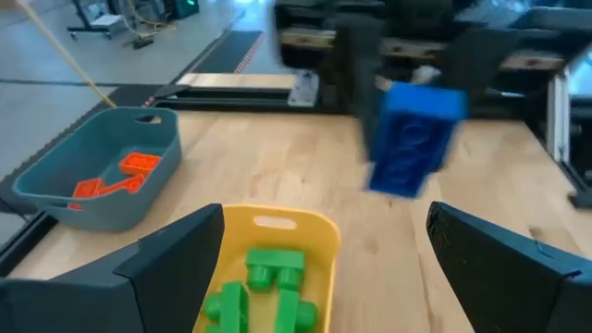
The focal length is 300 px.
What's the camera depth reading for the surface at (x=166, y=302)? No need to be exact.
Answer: The camera is 7 cm from the surface at (x=166, y=302).
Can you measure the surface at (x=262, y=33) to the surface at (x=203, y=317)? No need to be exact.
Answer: Close to 364 cm.
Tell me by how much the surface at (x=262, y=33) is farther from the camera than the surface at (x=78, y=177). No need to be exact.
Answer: by 303 cm
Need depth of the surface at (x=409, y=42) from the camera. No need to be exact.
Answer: Approximately 18 cm.
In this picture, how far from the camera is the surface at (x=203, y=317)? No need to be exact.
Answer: 30 cm or so.
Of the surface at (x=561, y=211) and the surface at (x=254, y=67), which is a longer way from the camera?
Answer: It would be the surface at (x=254, y=67).
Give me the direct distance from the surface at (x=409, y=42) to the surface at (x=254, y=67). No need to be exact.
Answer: It's about 279 cm.
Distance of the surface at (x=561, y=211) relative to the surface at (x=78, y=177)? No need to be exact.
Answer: I get 69 cm.
